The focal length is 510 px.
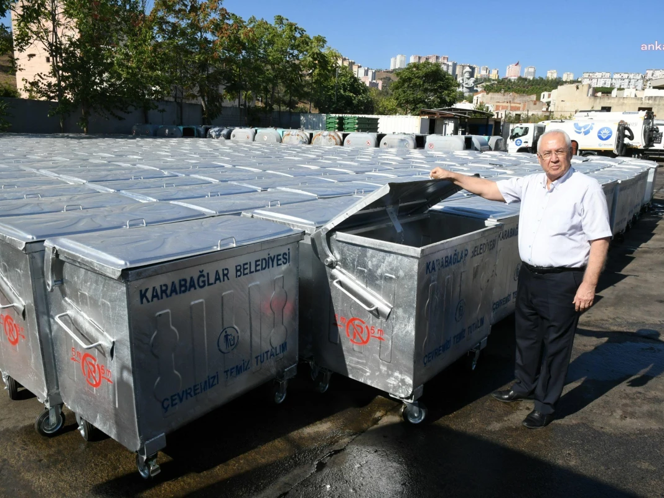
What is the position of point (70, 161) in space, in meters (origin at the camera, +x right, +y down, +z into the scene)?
(-4.46, -1.49, 8.81)

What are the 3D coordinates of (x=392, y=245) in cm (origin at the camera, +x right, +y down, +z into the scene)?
(39, -2, 328)

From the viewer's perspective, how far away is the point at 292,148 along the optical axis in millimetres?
15452

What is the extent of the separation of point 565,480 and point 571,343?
939mm

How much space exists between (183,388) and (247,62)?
34511mm

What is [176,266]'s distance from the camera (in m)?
2.73

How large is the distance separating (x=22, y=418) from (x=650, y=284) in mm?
8017

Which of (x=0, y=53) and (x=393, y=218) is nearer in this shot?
(x=393, y=218)

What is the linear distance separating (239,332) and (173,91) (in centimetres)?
3575

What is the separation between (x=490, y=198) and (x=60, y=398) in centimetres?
325

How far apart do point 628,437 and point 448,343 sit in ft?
4.47

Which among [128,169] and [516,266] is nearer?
[516,266]

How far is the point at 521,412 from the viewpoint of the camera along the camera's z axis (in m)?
3.86

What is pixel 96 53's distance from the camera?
26.4 meters

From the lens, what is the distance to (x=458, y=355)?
4024 mm

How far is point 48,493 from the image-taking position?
2.82m

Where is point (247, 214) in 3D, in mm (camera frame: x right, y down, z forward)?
(-704, -288, 4282)

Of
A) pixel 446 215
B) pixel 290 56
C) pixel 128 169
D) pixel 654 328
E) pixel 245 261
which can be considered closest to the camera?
pixel 245 261

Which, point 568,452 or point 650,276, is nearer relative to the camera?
point 568,452

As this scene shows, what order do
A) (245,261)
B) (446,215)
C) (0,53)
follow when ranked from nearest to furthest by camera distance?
(245,261), (446,215), (0,53)

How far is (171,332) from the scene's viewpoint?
2833mm

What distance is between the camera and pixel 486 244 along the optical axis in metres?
4.05

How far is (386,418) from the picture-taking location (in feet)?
12.2
